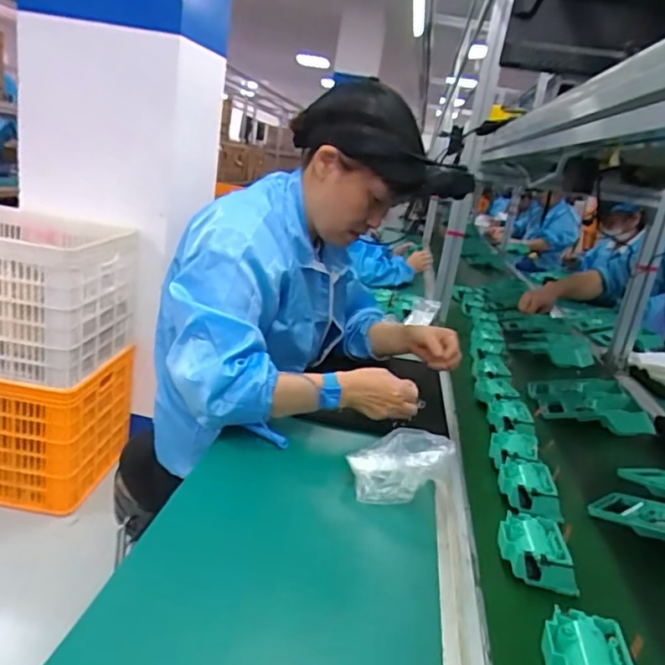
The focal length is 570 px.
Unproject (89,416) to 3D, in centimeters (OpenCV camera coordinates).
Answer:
(-72.4, 25.0, 168.6)

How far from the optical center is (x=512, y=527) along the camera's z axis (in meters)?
0.627

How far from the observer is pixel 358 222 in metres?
0.901

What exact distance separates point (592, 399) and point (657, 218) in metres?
0.560

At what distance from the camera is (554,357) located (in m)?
1.392

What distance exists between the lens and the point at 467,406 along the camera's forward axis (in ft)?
3.486

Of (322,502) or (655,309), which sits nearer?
(322,502)

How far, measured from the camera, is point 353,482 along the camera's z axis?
2.303ft

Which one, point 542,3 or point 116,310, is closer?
point 542,3

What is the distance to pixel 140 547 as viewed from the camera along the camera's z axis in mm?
632

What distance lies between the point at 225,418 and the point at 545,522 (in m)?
0.409

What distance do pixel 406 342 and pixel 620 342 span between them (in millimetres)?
754

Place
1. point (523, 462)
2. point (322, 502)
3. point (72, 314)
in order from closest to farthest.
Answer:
point (322, 502), point (523, 462), point (72, 314)

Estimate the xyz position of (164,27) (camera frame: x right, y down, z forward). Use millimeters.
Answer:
(-505, -918, 1703)

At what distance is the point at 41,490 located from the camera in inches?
64.22

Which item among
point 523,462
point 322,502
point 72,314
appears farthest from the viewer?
point 72,314

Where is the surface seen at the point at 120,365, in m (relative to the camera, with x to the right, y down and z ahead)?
(-0.704, 0.110, 1.877)

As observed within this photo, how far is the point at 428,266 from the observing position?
7.315 ft

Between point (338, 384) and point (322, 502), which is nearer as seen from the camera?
point (322, 502)

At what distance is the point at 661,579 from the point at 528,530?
7.43 inches

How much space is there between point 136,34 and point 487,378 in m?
1.428

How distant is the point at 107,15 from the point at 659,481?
1.821 metres

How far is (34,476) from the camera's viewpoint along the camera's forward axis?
1.622 metres
